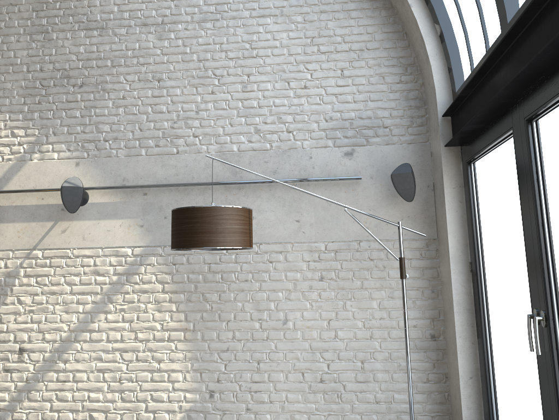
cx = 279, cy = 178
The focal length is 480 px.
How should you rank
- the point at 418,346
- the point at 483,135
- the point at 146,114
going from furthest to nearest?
the point at 146,114 → the point at 418,346 → the point at 483,135

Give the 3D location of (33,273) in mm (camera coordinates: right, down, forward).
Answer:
(-2125, 819, 4164)

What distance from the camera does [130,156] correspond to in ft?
14.0

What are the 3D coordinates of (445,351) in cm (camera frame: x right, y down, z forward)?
(128, 133, 373)

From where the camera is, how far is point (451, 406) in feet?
12.0

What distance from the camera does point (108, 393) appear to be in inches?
155

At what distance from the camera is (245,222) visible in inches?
126

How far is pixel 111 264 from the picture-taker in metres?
4.10

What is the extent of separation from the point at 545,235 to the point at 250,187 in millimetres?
2352

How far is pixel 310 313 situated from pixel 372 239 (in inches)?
30.5

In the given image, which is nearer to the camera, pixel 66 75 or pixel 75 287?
pixel 75 287

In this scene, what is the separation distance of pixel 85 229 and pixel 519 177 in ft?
11.1

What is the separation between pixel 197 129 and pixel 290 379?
221 cm

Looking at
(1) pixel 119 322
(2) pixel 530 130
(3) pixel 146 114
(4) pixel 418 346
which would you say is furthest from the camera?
(3) pixel 146 114

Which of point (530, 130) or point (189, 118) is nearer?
point (530, 130)

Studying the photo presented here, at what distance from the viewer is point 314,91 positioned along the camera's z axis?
13.7 feet

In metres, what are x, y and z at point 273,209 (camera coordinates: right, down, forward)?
(-0.05, 0.26, 4.04)

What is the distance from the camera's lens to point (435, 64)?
376 cm

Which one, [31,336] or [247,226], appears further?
[31,336]

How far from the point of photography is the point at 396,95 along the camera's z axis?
4094 mm

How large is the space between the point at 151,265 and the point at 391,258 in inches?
78.3

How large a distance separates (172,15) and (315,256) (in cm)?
254

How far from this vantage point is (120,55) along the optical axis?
4419 mm
